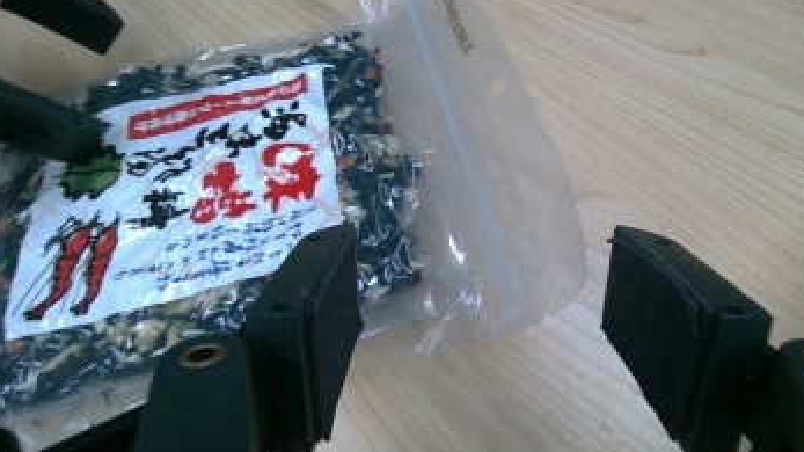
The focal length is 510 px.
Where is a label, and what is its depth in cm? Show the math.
Location: (174, 219)
Opposite edges: (27, 230), (333, 164)
Size in the image = sqrt((333 - 27)^2 + (230 - 164)^2) = 313 px
Actual size ≈ 11.7 cm
Distance from the camera = focal length * actual size / size in the image = 510 * 11.7 / 313 = 19.1 cm
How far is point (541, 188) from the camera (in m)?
0.197
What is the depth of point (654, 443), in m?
0.150
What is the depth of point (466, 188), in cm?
19.9
